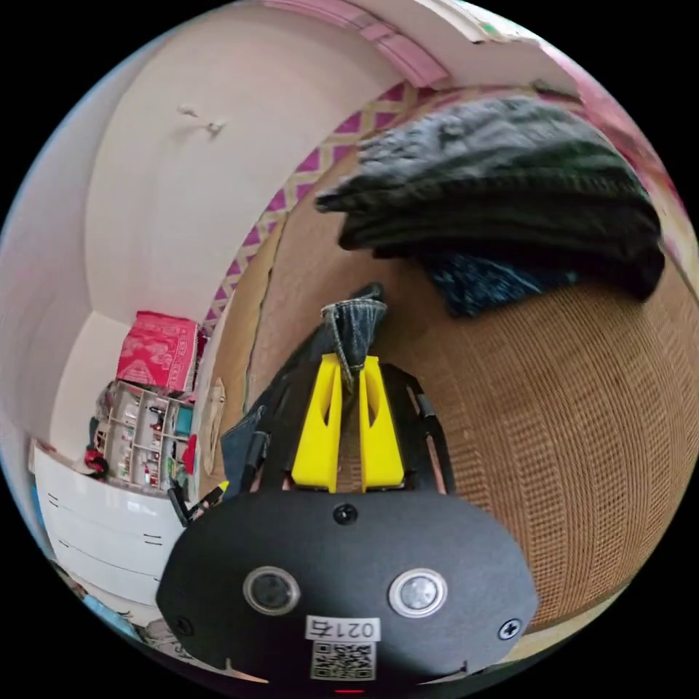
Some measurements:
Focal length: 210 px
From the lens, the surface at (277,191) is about 1.71 metres away.
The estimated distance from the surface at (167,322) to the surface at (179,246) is 1.49 metres.
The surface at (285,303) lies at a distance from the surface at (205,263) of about 2.48 metres.
